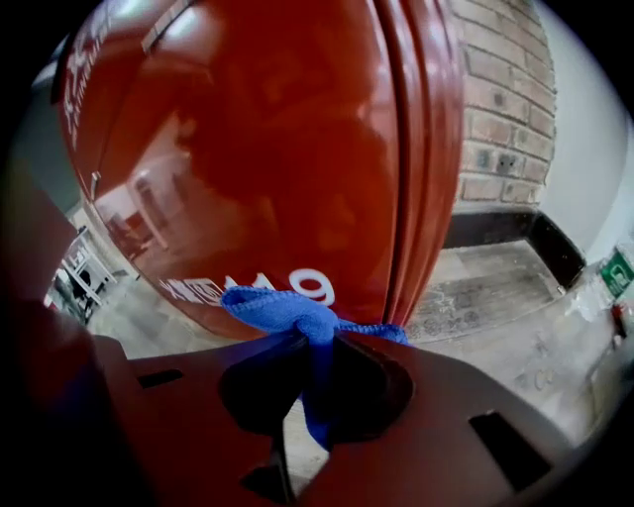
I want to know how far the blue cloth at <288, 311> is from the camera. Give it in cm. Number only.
9.2
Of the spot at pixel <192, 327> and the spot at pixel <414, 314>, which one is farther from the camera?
spot at pixel <192, 327>
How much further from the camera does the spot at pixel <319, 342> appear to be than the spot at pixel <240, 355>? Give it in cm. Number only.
2.7
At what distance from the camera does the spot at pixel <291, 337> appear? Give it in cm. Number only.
8.4
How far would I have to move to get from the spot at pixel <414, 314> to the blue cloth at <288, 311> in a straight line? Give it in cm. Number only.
23.1
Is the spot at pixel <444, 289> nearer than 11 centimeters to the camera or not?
No
